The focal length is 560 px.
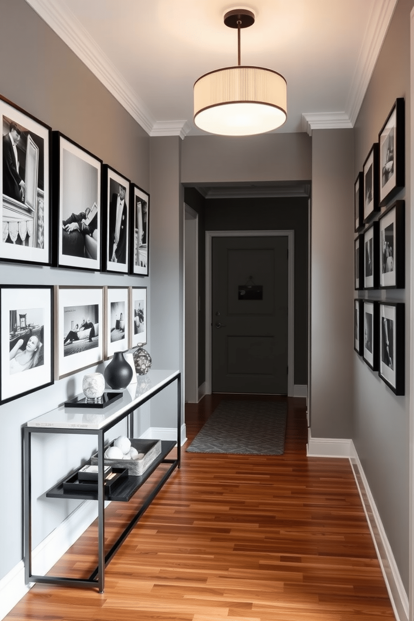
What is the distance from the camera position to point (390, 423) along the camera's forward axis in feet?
8.32

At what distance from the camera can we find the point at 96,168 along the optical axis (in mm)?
3277

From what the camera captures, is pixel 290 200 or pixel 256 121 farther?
pixel 290 200

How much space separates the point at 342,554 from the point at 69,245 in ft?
6.73

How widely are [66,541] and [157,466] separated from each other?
124 cm

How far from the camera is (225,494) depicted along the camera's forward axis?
3.62m

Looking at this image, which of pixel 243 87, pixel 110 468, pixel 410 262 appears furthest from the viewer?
pixel 110 468

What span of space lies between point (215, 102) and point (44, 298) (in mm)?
1178

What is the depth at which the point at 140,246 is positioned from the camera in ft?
14.1

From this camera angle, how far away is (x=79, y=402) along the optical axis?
2.81 meters

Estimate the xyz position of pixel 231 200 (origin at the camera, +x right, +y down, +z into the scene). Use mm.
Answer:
(306, -1385, 7074)

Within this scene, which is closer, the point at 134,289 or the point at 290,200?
the point at 134,289

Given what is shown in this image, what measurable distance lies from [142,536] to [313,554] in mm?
896

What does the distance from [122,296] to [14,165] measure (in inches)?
64.5

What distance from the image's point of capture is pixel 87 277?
3.21m

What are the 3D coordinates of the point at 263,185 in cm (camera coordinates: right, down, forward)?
(59, -130, 586)

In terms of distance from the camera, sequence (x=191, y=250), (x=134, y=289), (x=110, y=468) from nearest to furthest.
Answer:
(x=110, y=468)
(x=134, y=289)
(x=191, y=250)

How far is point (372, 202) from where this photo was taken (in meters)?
3.06

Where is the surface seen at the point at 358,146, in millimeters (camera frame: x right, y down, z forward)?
(1090, -1180, 4062)

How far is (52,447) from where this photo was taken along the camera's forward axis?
9.01ft

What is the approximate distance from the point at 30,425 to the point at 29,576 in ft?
2.14

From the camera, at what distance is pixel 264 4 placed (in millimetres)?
2652

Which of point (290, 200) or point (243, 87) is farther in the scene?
point (290, 200)
